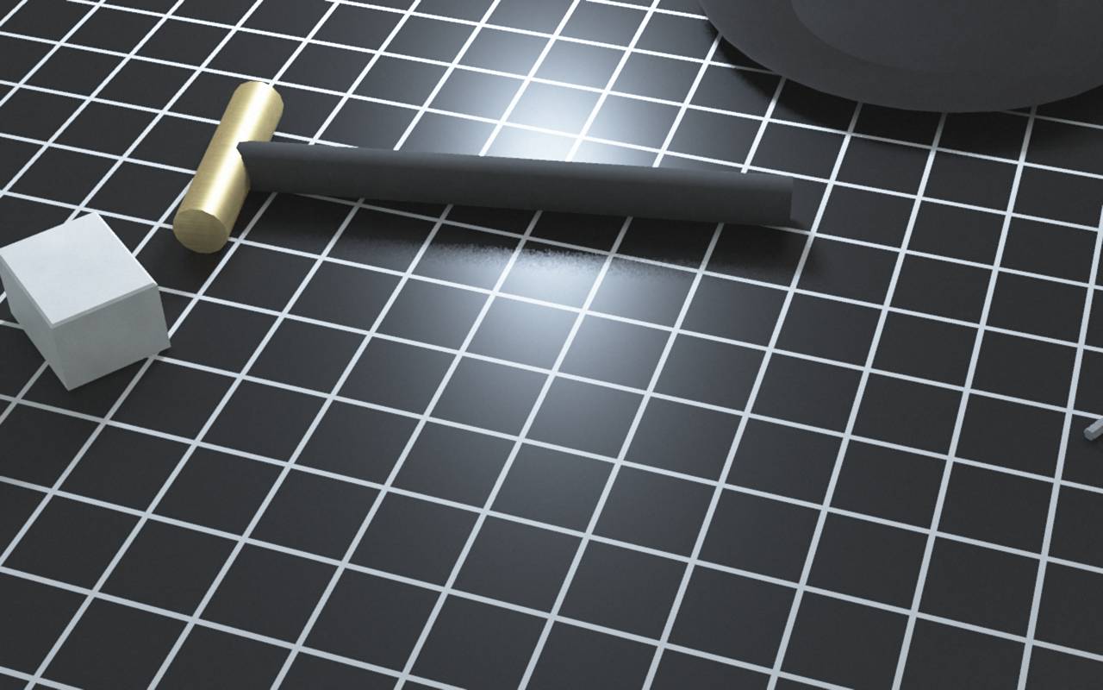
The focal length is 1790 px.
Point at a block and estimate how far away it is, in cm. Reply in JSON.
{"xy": [84, 300], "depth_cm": 78.1}
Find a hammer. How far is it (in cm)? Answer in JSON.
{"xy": [449, 179], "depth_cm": 87.4}
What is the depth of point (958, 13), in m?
1.011
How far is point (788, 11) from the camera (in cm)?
101.3
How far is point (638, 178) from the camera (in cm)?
86.5
